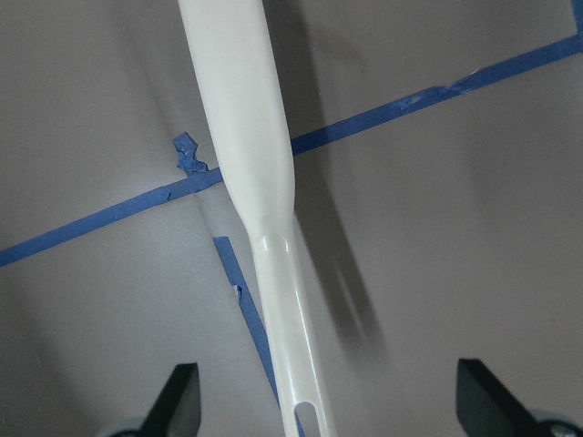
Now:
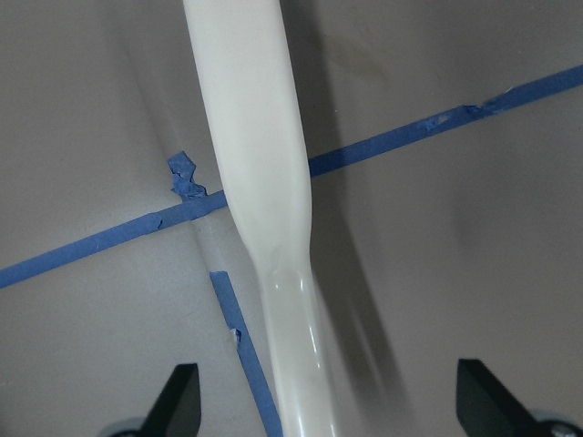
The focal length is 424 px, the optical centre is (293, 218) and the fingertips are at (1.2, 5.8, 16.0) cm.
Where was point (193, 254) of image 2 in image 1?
[198, 222]
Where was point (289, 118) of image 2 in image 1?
[273, 108]
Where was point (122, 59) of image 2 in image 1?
[129, 50]
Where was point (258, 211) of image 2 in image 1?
[249, 187]
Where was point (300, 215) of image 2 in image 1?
[284, 190]
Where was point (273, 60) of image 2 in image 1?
[258, 56]
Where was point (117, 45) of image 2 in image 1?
[123, 37]
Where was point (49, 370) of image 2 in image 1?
[82, 321]
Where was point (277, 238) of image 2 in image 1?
[265, 210]
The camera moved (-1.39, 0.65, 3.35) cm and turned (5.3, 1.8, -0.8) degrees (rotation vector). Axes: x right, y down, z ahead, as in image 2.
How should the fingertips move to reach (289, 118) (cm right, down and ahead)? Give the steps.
Match in image 1: (273, 108)
Lens distortion: small
Corrected for the turn = (273, 108) rotated by (-5.3, -1.8, 0.8) degrees = (261, 148)
Parallax in y = 148 - 118 = 30 px
Pixels from centre = 148 - 218 = -70 px
Depth = (focal length * move down - pixels from centre * move ahead) / parallax = (424 * 0.65 - (-70) * 3.35) / 30 = (275.6 - (-234.5)) / 30 = 510.1 / 30 = 17.0 cm
Right of the camera = (x - centre x) * depth / focal length = (289 - 293) * 17.0 / 424 = -0.2 cm
Down from the camera = (y - centre y) * depth / focal length = (118 - 218) * 17.0 / 424 = -4.0 cm
From the fingertips = (right, down, depth) - fingertips = (-0.2, -4.0, 17.0) - (1.2, 5.8, 16.0) = (-1.4, -9.8, 1.0) cm
Between the fingers? no
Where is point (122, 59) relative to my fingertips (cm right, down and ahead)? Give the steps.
Match in image 1: (129, 50)
Lens distortion: small
Corrected for the turn = (129, 50) rotated by (-5.3, -1.8, 0.8) degrees = (121, 90)
Parallax in y = 90 - 59 = 31 px
Pixels from centre = 90 - 218 = -128 px
Depth = (focal length * move down - pixels from centre * move ahead) / parallax = (424 * 0.65 - (-128) * 3.35) / 31 = (275.6 - (-428.8)) / 31 = 704.4 / 31 = 22.7 cm
Right of the camera = (x - centre x) * depth / focal length = (122 - 293) * 22.7 / 424 = -9.2 cm
Down from the camera = (y - centre y) * depth / focal length = (59 - 218) * 22.7 / 424 = -8.5 cm
From the fingertips = (right, down, depth) - fingertips = (-9.2, -8.5, 22.7) - (1.2, 5.8, 16.0) = (-10.4, -14.3, 6.7) cm
Between the fingers? no
